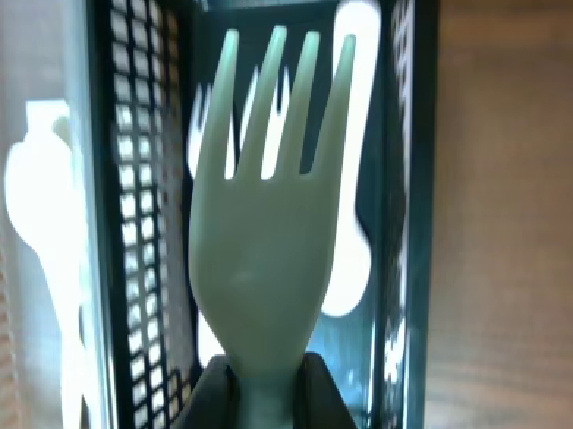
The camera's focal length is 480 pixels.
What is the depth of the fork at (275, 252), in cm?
8.7
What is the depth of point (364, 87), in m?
0.232
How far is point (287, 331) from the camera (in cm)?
8.6
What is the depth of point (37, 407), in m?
0.312
